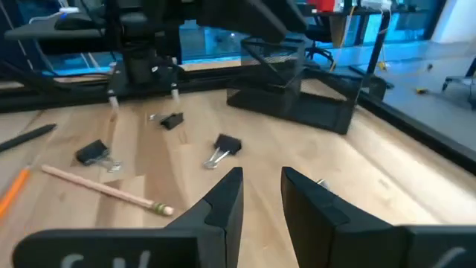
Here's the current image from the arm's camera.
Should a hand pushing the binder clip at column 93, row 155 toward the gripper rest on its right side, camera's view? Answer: No.
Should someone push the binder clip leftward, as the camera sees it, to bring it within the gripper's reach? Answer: No.
